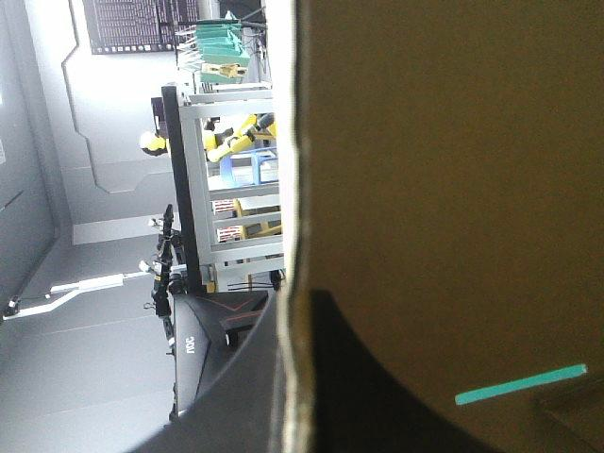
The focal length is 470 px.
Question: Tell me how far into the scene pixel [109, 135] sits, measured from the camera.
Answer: 5.00 m

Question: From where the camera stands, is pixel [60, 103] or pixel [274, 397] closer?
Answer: pixel [274, 397]

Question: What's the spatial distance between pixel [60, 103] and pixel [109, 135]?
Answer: 0.54 m

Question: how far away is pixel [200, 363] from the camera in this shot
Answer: 1.47 m

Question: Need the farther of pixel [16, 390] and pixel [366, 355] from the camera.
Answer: pixel [16, 390]

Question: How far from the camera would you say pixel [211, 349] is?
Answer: 1.53 m

